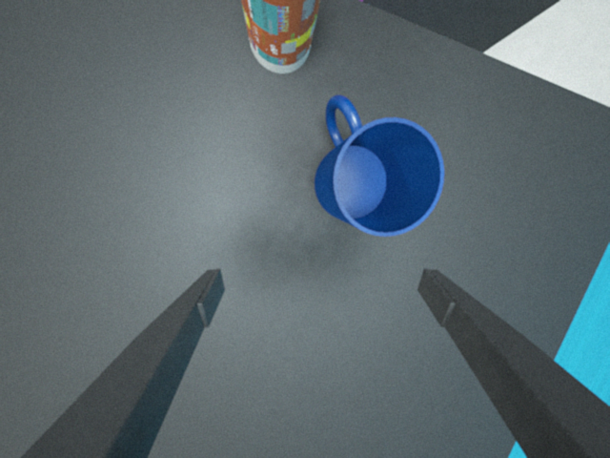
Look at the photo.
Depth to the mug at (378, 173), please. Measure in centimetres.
Roughly 26.2 cm from the viewpoint.

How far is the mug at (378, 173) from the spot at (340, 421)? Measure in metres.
About 0.354 m.

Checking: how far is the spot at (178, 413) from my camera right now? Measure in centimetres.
Somewhere near 29.2 cm.

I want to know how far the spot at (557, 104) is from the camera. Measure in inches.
Somewhere near 10.9 in.

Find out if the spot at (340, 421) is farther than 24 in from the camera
no

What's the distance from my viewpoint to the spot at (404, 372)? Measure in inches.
Around 12.6 in.

